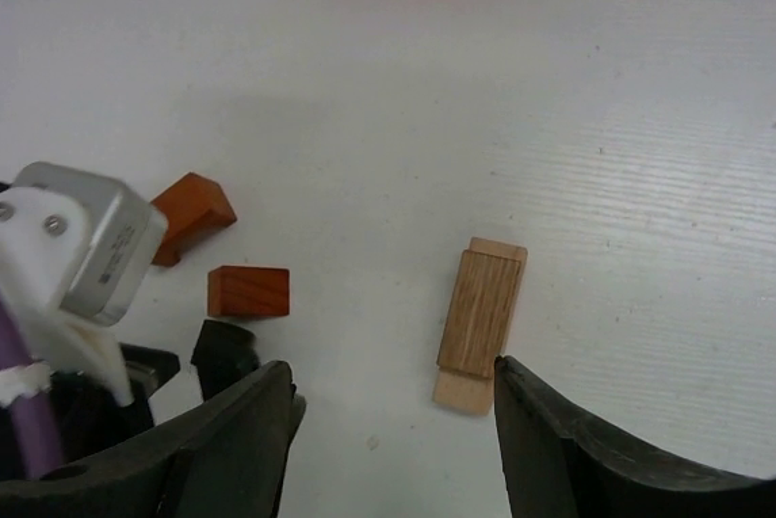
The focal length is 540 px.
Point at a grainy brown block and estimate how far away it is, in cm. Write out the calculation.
Pixel: (466, 391)
Edges: (458, 409), (498, 242)
Apparent span = sqrt((498 - 458)**2 + (409 - 242)**2) = 172 px
Actual span ~ 8.9 cm
Distance from the camera = focal length * actual span / apparent span = 540 * 8.9 / 172 = 27.9 cm
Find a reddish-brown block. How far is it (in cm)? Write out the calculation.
Pixel: (240, 289)
Edges: (209, 291), (289, 291)
Apparent span = 289 - 209 = 80 px
Actual span ~ 4.8 cm
Distance from the camera = focal length * actual span / apparent span = 540 * 4.8 / 80 = 32.4 cm
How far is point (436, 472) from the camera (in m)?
0.31
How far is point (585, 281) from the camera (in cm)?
29.3
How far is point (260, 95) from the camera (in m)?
0.35
